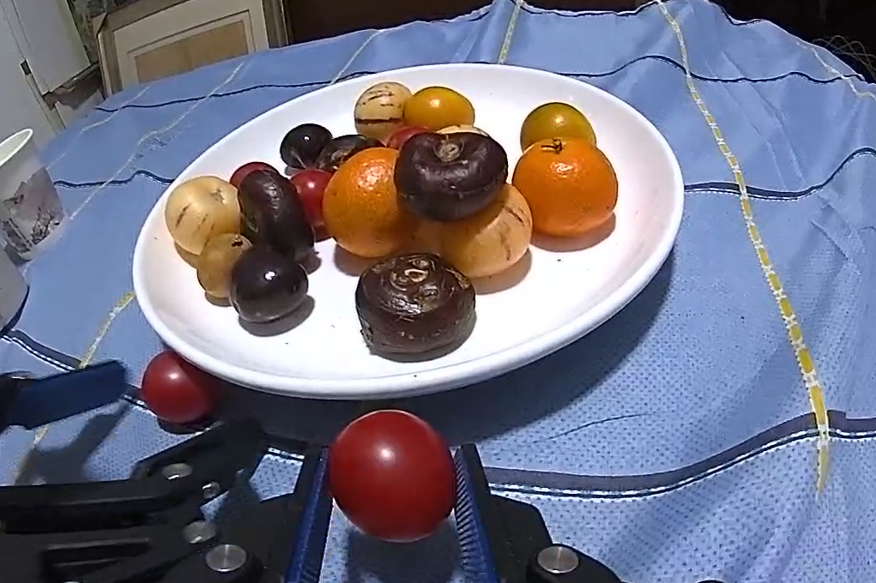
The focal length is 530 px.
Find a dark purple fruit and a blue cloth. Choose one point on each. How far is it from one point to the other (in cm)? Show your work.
Dark purple fruit: at (268, 285), depth: about 19.9 cm
Blue cloth: at (664, 444), depth: about 15.2 cm
Offset in the image plane: about 14.5 cm
Depth offset = 19.9 - 15.2 = 4.7 cm
Distance = sqrt(offset in the image plane^2 + depth offset^2) = sqrt(14.5^2 + 4.7^2) = 15.2 cm
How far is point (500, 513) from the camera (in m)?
0.092
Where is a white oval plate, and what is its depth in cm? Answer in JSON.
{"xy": [559, 293], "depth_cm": 19.6}
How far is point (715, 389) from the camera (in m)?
0.158
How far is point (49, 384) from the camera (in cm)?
16.5
